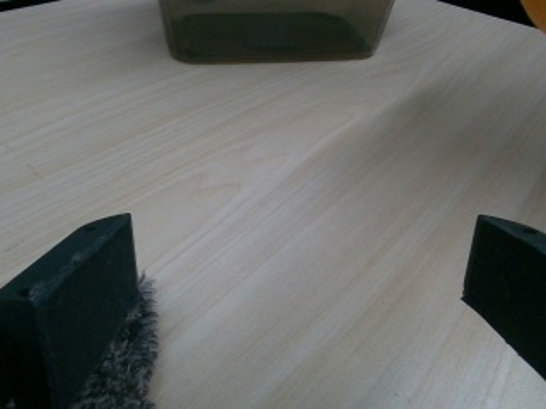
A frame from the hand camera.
What's the z-distance of the box at (273, 29) from the camera, in centimetres?
=> 31.1
depth from camera for pixel (529, 149)
Report lengths in centimetres.
=> 26.3
Please determine how far apart the box at (273, 29) and pixel (226, 213) are. Report lengths in centimetres.
=> 19.0
Pixel (190, 167) is how far from the camera, in centimetres?
=> 22.5
From the camera, how far is pixel (226, 213), in centimetres?
=> 20.0
Relative to pixel (453, 195), how far back does pixel (280, 86) sit, in centimetres?
=> 8.1
Given 9.3 centimetres, is pixel (50, 348) nearer the camera than that?
=> yes
Depth reading at pixel (519, 377), in centimetres?
=> 14.8
